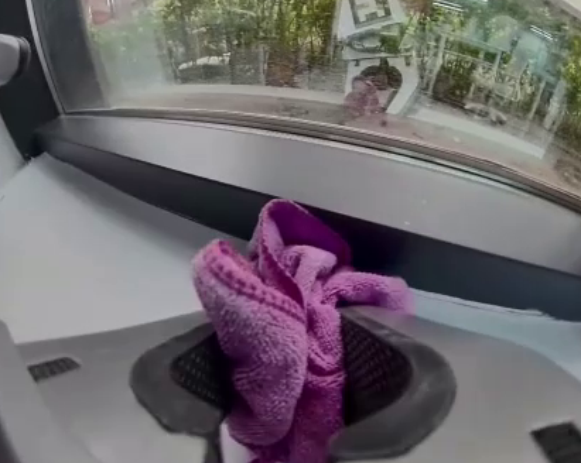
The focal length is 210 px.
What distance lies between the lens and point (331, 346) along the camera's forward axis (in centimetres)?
8.9

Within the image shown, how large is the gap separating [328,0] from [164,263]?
0.706 feet

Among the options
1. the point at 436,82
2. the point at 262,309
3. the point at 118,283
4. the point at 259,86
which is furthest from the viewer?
the point at 259,86

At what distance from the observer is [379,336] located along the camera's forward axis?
0.074m

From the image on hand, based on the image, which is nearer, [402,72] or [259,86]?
[402,72]

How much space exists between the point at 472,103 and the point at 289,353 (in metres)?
0.182

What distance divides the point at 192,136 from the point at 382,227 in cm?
15.4

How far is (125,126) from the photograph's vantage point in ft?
0.591

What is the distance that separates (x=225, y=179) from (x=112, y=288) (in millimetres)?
116

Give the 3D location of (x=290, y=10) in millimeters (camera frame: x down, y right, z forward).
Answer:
(-155, -1, 103)

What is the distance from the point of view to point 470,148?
11.9 cm

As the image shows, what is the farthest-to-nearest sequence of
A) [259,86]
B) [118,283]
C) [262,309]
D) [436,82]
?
[259,86] → [118,283] → [436,82] → [262,309]

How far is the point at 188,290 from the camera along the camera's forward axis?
0.130 m

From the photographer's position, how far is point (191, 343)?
0.239 ft

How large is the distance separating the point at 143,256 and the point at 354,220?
15.0 centimetres

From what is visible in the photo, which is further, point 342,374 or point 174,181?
point 174,181

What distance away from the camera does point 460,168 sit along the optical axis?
0.119 m

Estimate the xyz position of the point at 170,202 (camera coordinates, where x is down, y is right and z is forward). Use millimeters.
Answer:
(-20, -95, 156)

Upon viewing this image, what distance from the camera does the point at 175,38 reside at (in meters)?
0.145

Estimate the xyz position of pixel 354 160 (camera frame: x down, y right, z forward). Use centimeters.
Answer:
(-4.4, 4.0, 12.6)

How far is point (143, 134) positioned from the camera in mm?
161

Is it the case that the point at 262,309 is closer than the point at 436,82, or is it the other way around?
the point at 262,309

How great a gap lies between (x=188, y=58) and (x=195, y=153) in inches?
4.76
